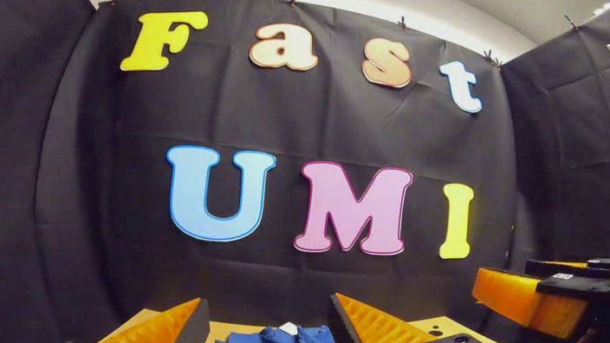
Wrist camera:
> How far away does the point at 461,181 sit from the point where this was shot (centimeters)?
103.9cm
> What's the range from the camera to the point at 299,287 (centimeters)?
84.5cm
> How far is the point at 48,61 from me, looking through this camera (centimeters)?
55.8cm
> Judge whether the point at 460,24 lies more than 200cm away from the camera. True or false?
false
